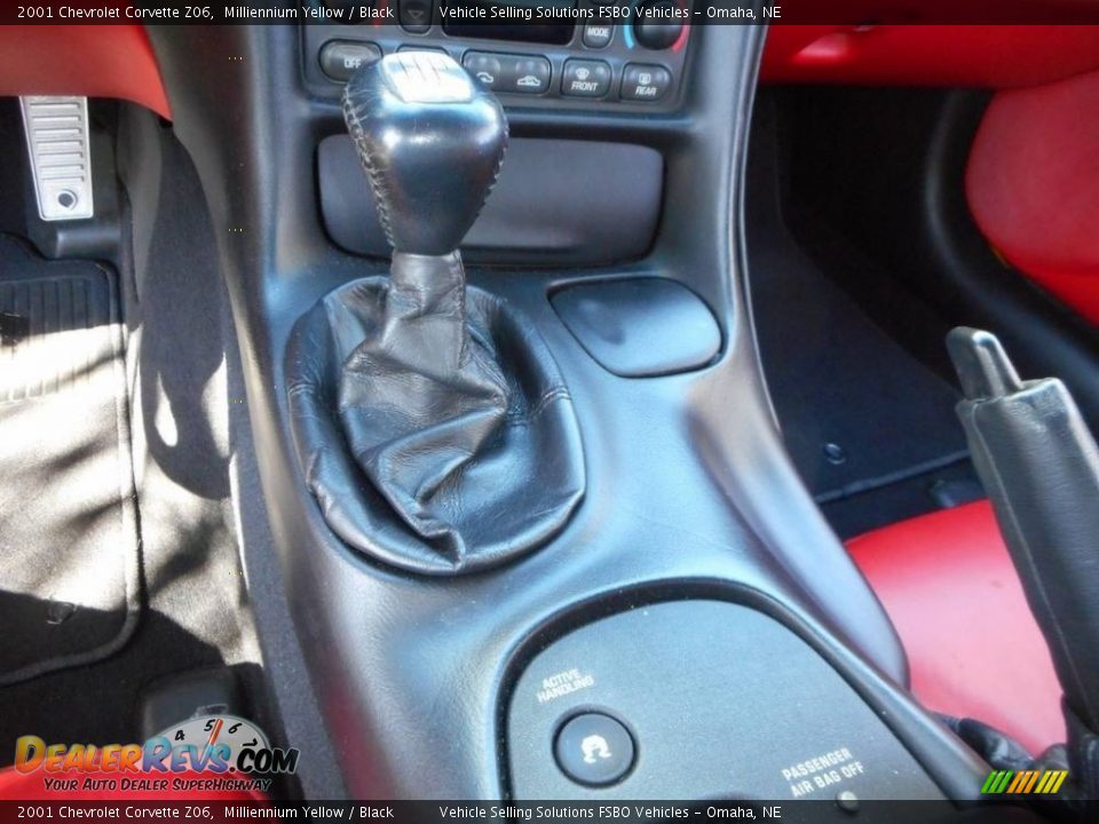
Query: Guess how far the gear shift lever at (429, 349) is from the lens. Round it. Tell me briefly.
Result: From the viewpoint of this photo, the gear shift lever at (429, 349) is 58 centimeters away.
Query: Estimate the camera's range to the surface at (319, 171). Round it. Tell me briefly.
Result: From the lens, the surface at (319, 171) is about 66 centimeters away.
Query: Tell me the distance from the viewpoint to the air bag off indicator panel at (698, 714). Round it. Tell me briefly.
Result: The camera is separated from the air bag off indicator panel at (698, 714) by 55 centimeters.
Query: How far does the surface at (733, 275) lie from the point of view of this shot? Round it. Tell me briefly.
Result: From the lens, the surface at (733, 275) is about 73 centimeters away.
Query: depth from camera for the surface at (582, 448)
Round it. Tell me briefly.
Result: The surface at (582, 448) appears at a camera distance of 62 centimeters.
